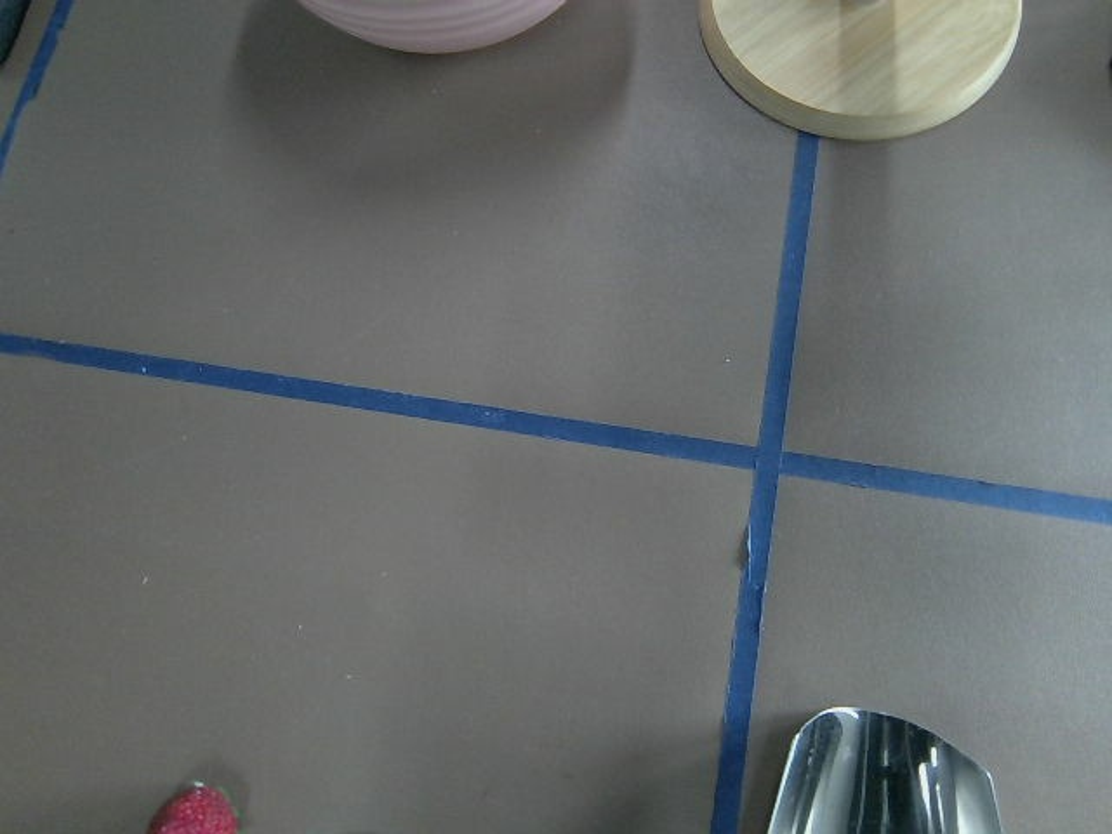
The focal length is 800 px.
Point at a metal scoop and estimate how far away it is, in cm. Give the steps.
Location: (866, 772)
Opposite edges: (784, 771), (987, 771)
Apparent size = 987 − 784 = 203 px
Physical size ≈ 7.5 cm
Distance = focal length × physical size / apparent size = 800 × 7.5 / 203 = 29.6 cm
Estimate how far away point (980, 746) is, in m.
0.31
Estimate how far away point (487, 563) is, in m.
0.34
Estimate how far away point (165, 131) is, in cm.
40.7
